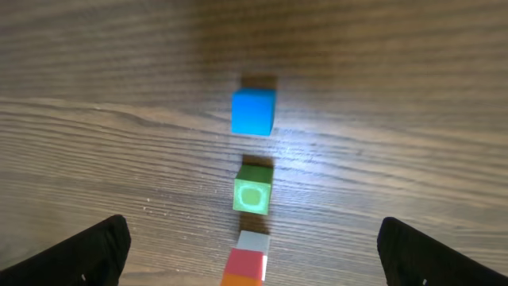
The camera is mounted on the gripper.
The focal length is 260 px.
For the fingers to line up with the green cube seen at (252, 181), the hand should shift 2 mm to the left.
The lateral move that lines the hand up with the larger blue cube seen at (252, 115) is 2 mm to the left.
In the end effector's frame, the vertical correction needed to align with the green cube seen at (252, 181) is 37 mm down.
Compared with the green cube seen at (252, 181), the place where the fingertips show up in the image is lower.
